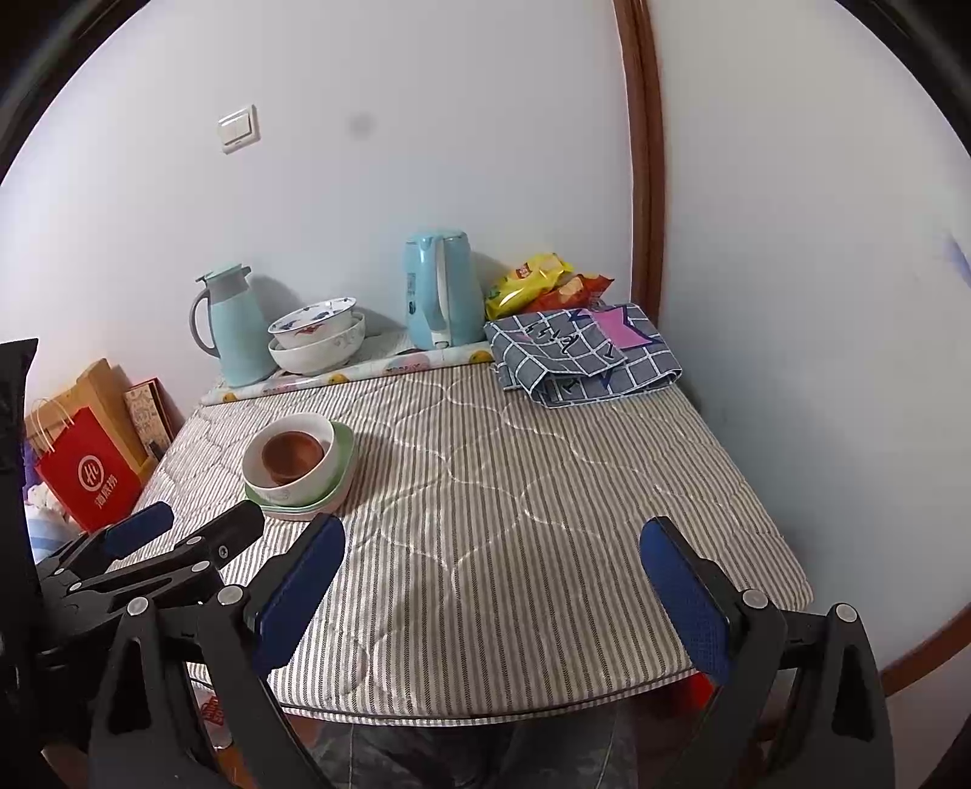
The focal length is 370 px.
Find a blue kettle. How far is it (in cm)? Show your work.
Location: (446, 308)
Edge pixels: (407, 292), (480, 287)
Size in pixels = √((480 − 407)² + (292 − 287)²) = 73 px
Actual size ≈ 12.5 cm
Distance = focal length × actual size / size in pixels = 370 × 12.5 / 73 = 63.4 cm
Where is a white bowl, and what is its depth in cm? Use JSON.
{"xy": [318, 480], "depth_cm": 35.1}
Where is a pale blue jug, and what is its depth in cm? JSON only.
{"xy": [237, 324], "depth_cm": 57.2}
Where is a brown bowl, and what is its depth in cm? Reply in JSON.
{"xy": [291, 453], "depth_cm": 38.5}
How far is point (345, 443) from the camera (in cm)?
41.1
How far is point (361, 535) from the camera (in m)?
0.357
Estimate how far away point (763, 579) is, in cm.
26.9
